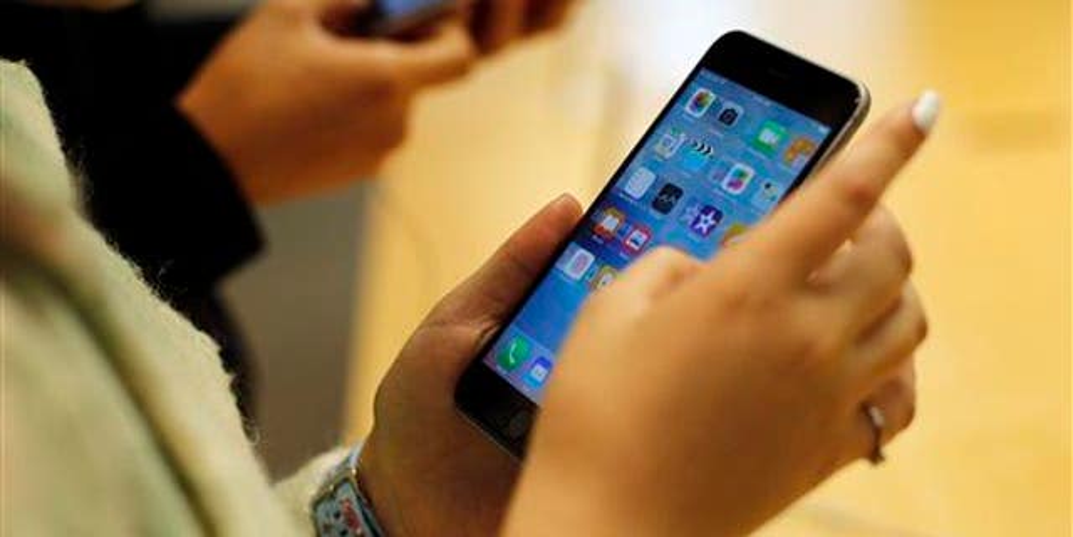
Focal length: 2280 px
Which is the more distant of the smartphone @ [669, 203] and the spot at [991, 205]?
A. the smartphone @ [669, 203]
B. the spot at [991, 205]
B
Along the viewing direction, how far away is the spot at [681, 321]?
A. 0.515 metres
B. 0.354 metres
A
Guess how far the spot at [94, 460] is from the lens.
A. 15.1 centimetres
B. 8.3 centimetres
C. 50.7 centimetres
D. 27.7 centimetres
C
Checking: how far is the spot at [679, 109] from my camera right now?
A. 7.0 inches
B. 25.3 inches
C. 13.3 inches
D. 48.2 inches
B
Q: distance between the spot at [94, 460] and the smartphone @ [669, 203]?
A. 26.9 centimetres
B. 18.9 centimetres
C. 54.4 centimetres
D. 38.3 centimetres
B
